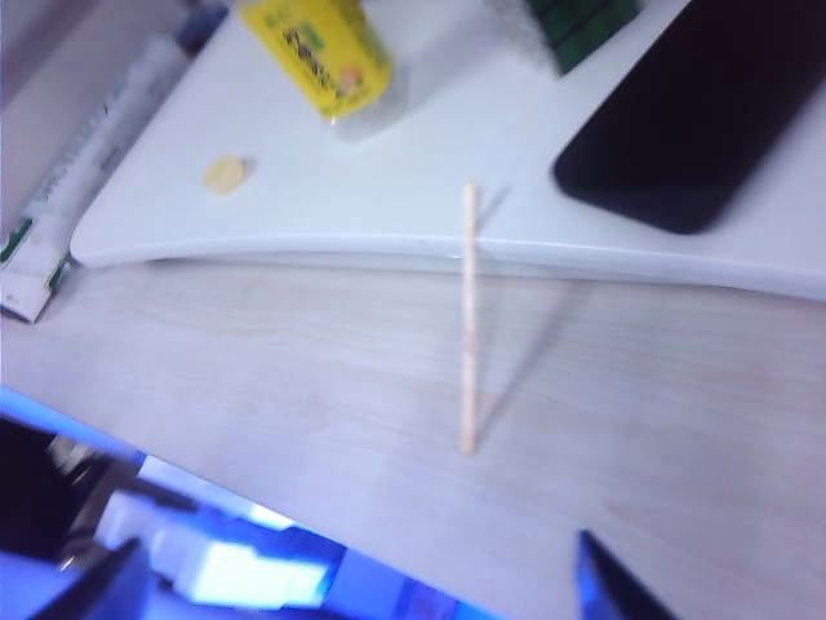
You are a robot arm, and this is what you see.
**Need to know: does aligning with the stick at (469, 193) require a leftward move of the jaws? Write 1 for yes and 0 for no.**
0

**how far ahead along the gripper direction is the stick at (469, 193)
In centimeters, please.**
23.3

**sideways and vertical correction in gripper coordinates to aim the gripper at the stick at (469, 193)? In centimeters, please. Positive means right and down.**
3.0, 2.8

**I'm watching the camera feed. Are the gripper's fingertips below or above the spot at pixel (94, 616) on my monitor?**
above

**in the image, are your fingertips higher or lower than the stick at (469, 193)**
lower

